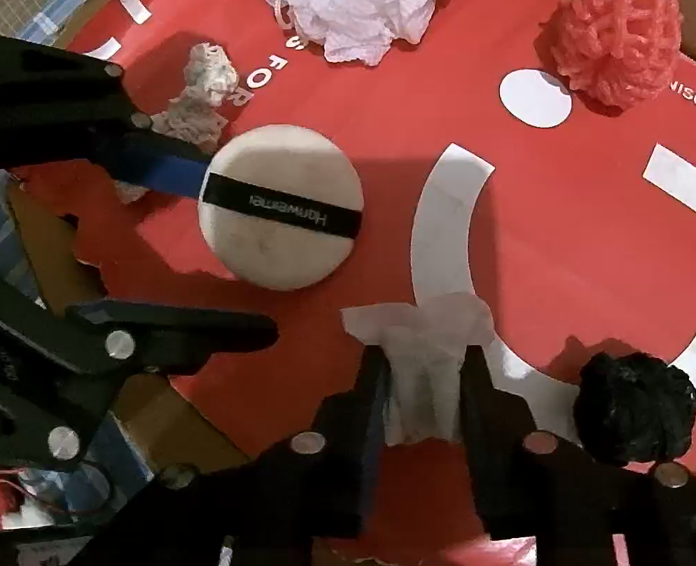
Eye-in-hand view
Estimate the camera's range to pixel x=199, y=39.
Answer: The depth is 19.7 cm.
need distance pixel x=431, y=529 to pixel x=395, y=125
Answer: Roughly 15.0 cm.
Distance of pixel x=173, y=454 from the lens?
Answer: 11.5 cm.
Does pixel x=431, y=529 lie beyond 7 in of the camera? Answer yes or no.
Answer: No
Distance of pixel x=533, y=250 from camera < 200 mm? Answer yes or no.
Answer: Yes
